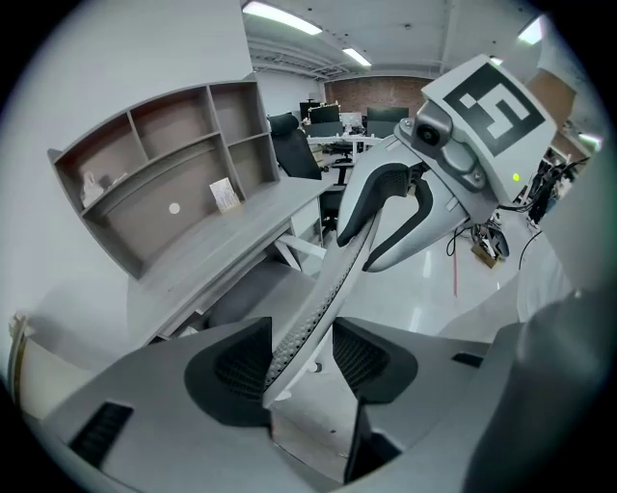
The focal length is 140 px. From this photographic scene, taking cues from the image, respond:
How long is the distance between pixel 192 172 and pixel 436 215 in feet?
2.722

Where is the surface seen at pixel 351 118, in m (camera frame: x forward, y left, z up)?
(1.989, -0.784, 2.255)

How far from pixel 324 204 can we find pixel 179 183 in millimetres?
848

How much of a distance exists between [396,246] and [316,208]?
64.7cm

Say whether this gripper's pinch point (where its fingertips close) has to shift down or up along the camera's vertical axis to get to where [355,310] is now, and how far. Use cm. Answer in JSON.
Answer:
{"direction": "down", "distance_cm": 38.4}

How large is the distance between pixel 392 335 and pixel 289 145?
1.274 metres

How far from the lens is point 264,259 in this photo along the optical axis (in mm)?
879

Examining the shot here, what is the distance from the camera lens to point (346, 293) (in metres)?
0.100

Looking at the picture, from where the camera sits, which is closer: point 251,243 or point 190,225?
point 251,243

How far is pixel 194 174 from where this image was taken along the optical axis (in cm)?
53.6

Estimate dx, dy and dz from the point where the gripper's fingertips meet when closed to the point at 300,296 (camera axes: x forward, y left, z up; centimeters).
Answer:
(49.8, 3.5, -15.7)

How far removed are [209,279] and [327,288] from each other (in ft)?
1.250

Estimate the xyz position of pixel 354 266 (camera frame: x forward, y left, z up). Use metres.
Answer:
(0.112, -0.038, -0.015)

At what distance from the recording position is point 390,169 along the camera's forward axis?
10.5 centimetres

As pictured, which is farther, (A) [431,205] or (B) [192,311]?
(B) [192,311]

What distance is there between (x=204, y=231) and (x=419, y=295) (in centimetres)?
140.6

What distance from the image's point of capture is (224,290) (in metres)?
0.741

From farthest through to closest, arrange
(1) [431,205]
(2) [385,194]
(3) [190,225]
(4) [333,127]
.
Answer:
(4) [333,127] > (3) [190,225] > (2) [385,194] > (1) [431,205]

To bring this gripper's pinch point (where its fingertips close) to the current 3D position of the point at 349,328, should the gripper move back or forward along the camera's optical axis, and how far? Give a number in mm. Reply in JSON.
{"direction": "back", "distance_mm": 33}

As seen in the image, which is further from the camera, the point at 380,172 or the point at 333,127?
the point at 333,127

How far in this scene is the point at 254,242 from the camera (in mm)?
440

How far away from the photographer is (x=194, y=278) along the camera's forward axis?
14.18 inches

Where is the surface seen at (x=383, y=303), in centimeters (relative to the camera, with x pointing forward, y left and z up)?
(92.6, -54.5, -40.2)

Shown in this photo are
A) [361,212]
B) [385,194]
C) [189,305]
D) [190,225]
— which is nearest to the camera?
[361,212]

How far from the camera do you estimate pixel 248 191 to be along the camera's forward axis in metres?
0.771

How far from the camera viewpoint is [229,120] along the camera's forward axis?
54.2 centimetres

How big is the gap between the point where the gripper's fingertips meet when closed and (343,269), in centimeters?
4.2
